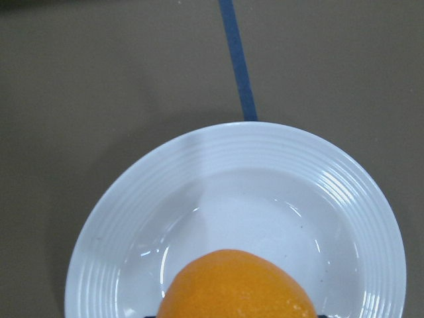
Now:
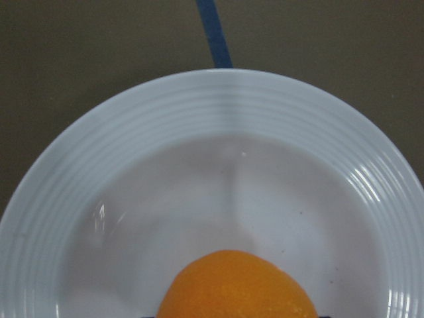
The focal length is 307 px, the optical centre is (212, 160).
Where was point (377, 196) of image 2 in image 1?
[359, 205]
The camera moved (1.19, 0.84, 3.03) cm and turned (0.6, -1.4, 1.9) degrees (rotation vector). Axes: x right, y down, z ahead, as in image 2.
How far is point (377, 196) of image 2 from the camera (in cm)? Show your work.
Match in image 1: (359, 205)
Lens distortion: small
With the camera's turn undone = (359, 205) rotated by (-0.6, 1.4, -1.9) degrees = (370, 204)
Disparity in y = 204 - 196 = 8 px, too small to triangulate
Depth by eye ≈ 16.0 cm
